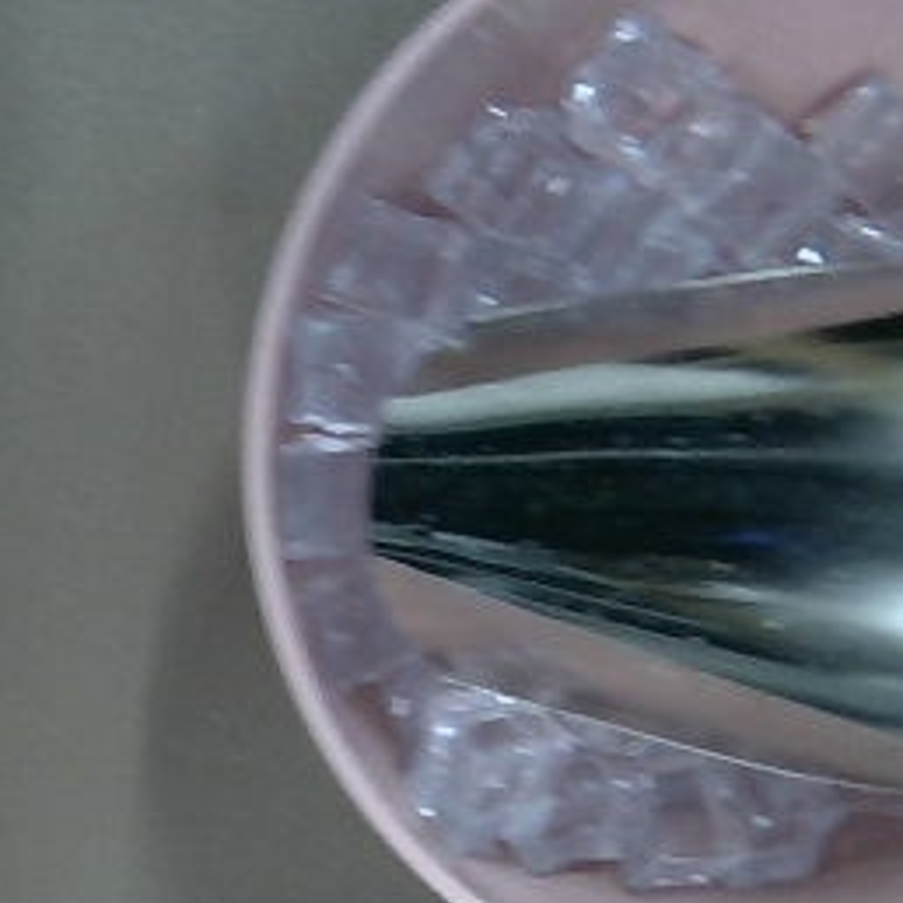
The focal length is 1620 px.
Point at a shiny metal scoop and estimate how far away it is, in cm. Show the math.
Position in the image: (901, 523)
Endpoints: (871, 278), (871, 782)
Size in pixels = 782 - 278 = 504 px
Actual size ~ 8.9 cm
Depth = focal length * actual size / size in pixels = 1620 * 8.9 / 504 = 28.6 cm
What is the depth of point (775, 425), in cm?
27.0
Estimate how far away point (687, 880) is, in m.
0.33
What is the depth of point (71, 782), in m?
0.36
